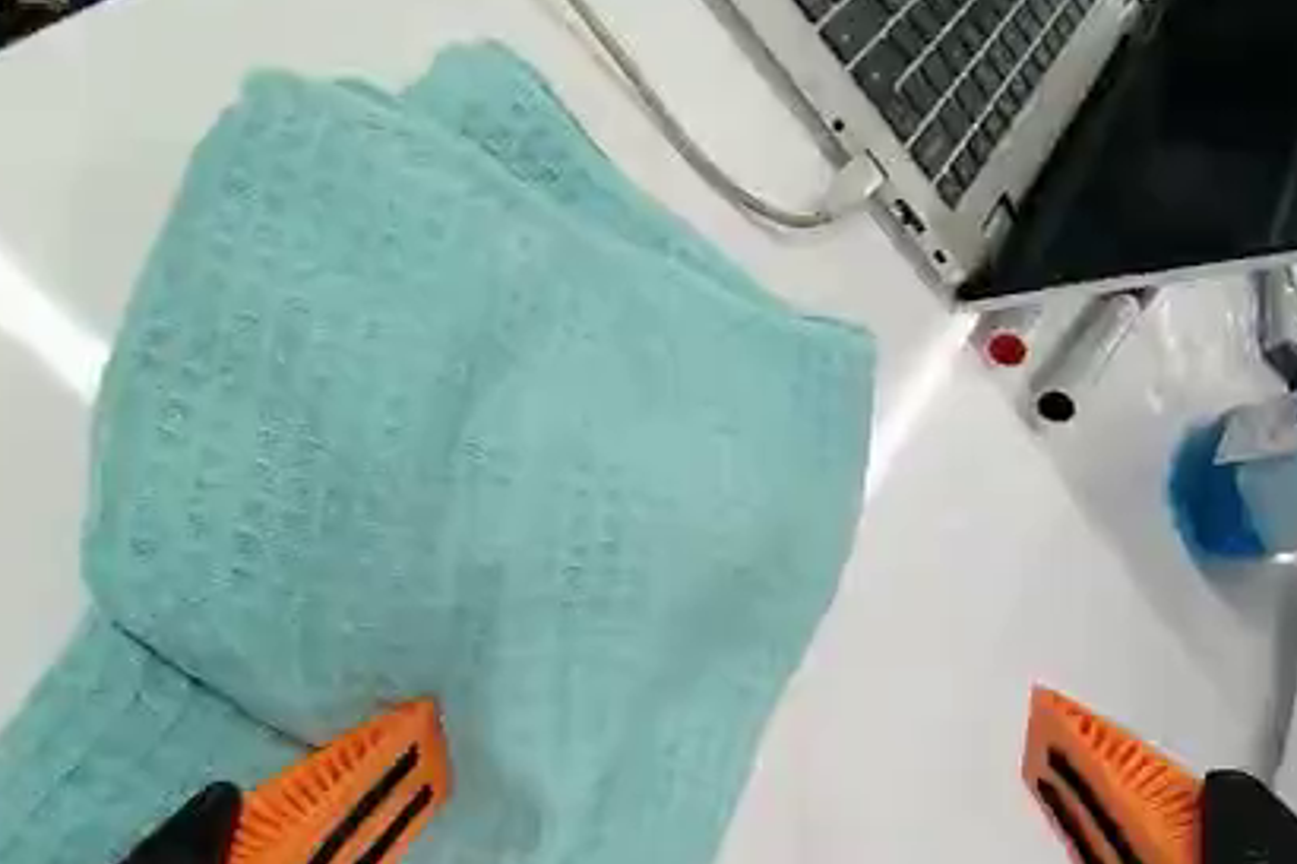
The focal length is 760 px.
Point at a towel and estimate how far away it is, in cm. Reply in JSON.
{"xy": [498, 422], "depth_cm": 17.3}
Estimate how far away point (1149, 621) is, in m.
0.359
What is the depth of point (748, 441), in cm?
21.8
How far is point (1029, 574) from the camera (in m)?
0.316
